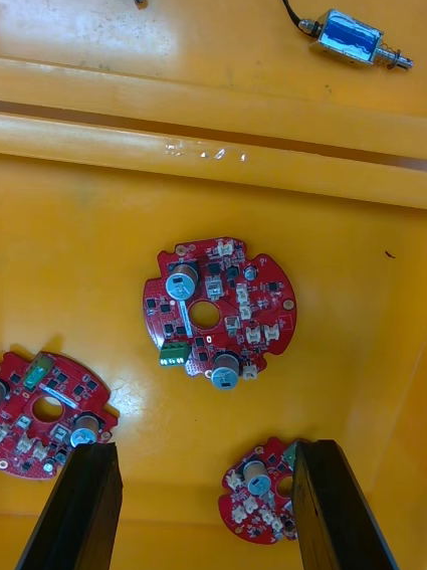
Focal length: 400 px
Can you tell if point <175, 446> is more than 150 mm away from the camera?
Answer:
yes
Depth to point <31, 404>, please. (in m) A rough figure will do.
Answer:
Point <31, 404> sits about 0.26 m away.
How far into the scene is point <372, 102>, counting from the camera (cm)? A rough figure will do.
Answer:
About 21 cm from the camera.
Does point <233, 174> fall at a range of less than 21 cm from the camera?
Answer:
yes
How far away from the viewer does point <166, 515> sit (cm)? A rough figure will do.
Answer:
About 31 cm from the camera.
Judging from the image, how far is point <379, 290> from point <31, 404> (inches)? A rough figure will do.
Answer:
~9 in
